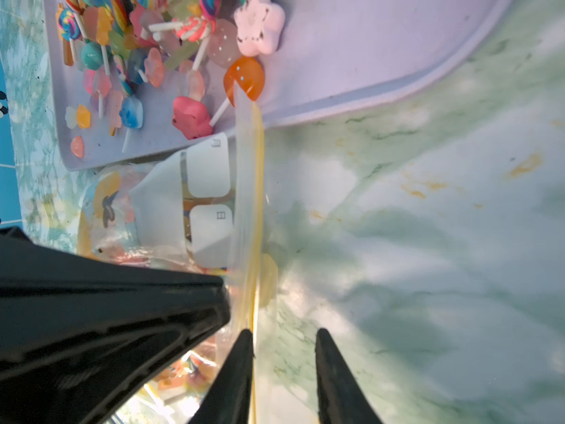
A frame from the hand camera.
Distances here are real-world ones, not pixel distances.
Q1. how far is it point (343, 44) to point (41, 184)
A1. 19.4 inches

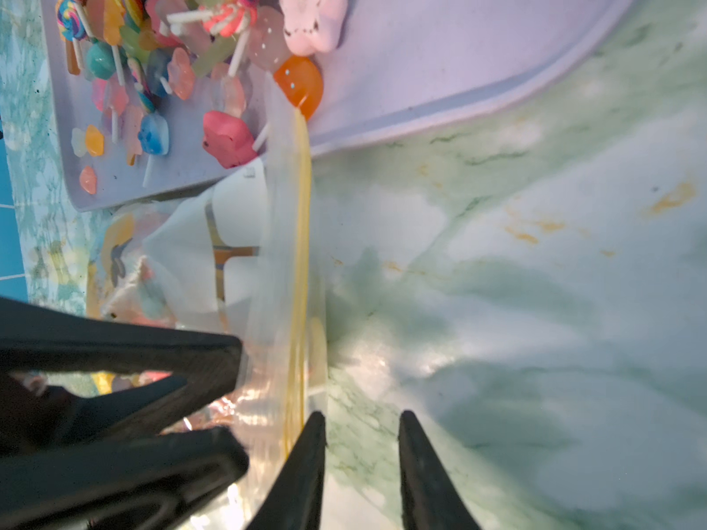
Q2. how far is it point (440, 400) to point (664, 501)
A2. 2.2 inches

